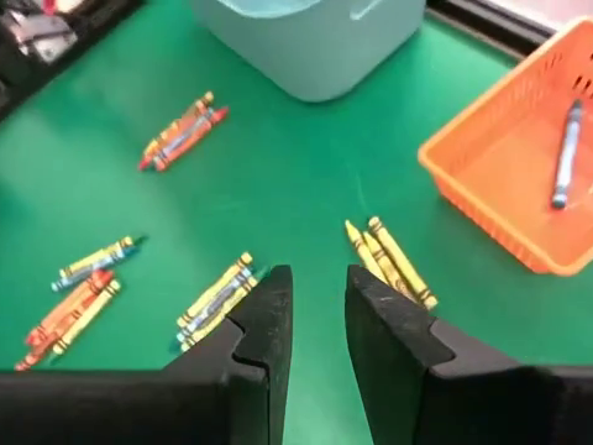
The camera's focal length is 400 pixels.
- the spot at pixel column 336, row 37 z distance from camera: 11.7 inches
- farther from camera (the spot at pixel column 409, row 362 vs the spot at pixel column 592, row 377): the spot at pixel column 409, row 362
- spatial distance the spot at pixel column 157, row 224 to the spot at pixel column 521, row 129: 12.4 inches
